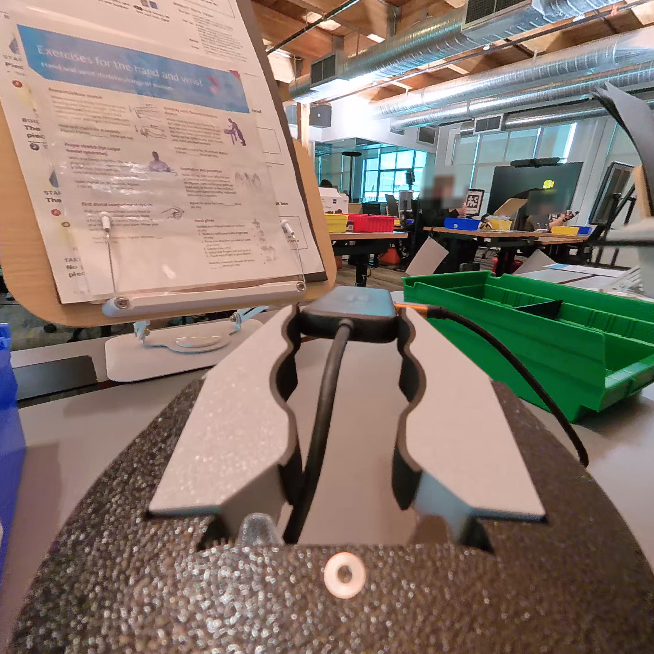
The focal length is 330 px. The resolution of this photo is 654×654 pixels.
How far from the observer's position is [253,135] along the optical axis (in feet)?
1.492

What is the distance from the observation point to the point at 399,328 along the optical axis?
0.416 feet

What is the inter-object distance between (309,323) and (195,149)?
1.227ft

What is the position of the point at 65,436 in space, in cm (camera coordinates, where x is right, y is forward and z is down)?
(-22.9, 30.5, 9.9)

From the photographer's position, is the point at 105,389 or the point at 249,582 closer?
the point at 249,582

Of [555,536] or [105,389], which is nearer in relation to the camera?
[555,536]

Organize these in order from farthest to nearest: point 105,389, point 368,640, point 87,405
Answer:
point 105,389 > point 87,405 > point 368,640

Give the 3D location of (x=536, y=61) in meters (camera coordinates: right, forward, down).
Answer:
(3.042, 4.884, -3.797)

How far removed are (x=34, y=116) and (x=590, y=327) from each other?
0.686 meters

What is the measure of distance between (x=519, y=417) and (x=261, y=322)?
0.560 m

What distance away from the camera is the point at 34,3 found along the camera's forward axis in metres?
0.363

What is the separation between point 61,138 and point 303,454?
0.373 m

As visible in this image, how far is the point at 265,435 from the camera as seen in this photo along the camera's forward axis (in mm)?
77

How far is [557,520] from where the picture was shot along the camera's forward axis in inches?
2.22

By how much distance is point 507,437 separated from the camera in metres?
0.073

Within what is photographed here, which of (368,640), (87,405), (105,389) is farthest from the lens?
(105,389)

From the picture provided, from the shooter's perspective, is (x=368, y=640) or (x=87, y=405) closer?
(x=368, y=640)

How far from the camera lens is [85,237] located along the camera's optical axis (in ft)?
1.098

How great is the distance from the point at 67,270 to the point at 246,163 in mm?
236

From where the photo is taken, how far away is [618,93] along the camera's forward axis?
849 mm

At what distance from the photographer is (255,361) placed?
0.102 meters

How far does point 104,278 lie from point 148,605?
0.341 meters

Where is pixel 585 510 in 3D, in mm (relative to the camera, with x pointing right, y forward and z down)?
(49, 58, 35)
